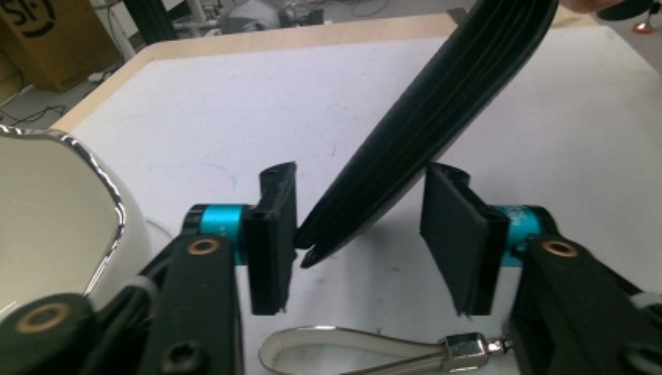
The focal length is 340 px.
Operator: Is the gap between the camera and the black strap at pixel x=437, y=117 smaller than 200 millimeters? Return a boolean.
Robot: true
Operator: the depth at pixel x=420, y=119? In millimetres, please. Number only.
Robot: 94
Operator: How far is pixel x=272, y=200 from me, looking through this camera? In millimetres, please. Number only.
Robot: 87
